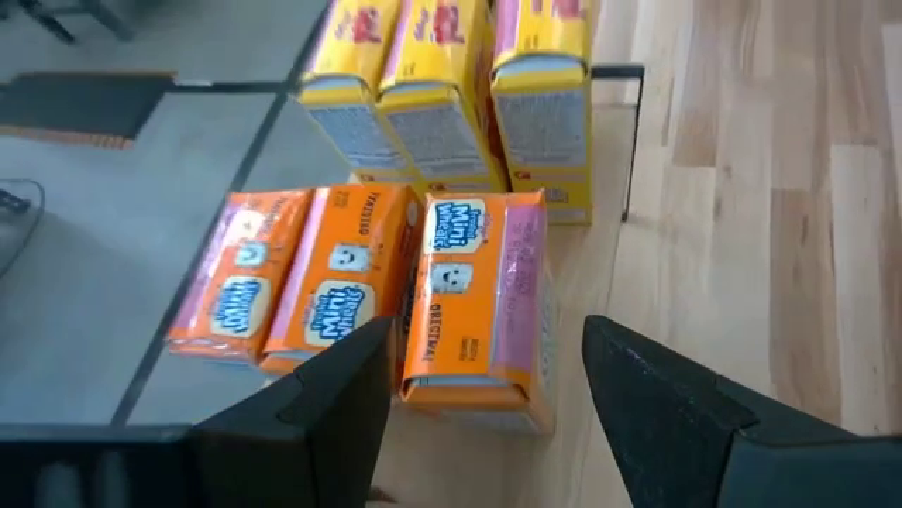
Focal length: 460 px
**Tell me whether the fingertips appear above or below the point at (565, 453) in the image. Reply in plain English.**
In the image, the fingertips are above the point at (565, 453).

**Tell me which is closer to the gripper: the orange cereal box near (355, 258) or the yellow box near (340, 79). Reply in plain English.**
The hand is nearer to either the orange cereal box near (355, 258) or the yellow box near (340, 79), and that one is the orange cereal box.

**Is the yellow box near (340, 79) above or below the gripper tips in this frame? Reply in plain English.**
The yellow box near (340, 79) appears above the gripper tips in the frame.

